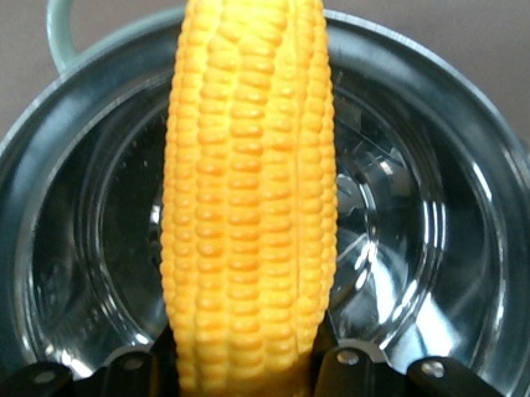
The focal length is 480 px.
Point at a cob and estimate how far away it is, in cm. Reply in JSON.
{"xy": [248, 222], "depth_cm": 11.6}
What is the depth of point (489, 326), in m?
0.205
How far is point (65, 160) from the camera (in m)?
0.187
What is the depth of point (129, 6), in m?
0.295
